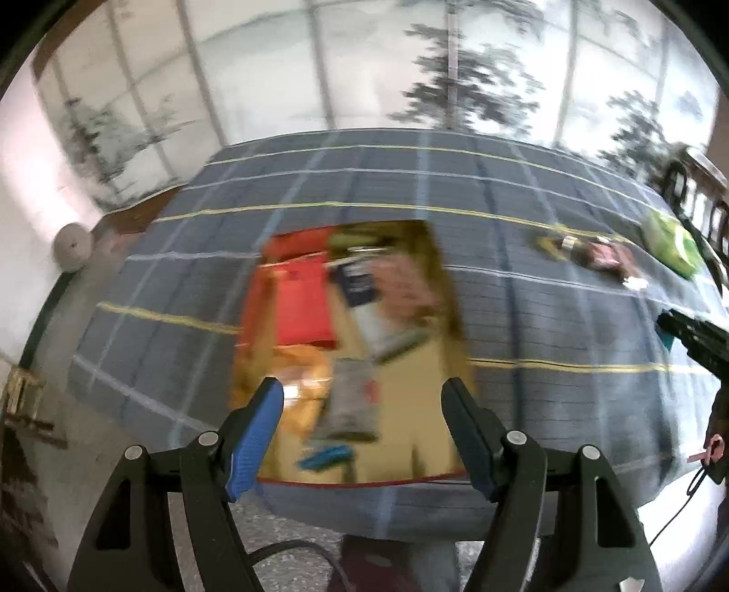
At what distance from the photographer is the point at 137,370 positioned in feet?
0.854

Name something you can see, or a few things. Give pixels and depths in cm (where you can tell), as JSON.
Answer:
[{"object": "grey packet", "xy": [353, 401], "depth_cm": 20.1}, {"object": "red packet", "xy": [303, 305], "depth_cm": 27.0}, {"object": "blue checked tablecloth", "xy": [570, 319], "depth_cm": 24.7}, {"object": "green bag", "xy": [672, 244]}]

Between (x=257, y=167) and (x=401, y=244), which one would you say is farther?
(x=257, y=167)

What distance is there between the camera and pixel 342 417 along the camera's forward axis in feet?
0.638

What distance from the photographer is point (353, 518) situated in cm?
17.3

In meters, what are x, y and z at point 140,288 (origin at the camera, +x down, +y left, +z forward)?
(-0.032, 0.355, 0.343)

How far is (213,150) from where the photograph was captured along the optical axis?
1.052 m

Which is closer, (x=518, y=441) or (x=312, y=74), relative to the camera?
(x=518, y=441)

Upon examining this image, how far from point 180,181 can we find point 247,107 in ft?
2.225

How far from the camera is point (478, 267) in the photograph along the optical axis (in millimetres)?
298

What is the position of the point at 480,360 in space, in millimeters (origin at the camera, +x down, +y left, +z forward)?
(46, -106, 236)

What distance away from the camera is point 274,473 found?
0.633ft

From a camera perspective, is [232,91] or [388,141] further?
[232,91]

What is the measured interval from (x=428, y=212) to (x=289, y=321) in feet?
0.770

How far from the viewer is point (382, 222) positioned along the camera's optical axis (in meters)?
0.280

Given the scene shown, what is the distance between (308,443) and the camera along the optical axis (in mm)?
190

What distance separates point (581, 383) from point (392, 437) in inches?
7.59

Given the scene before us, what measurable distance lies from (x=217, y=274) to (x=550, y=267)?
0.427 m
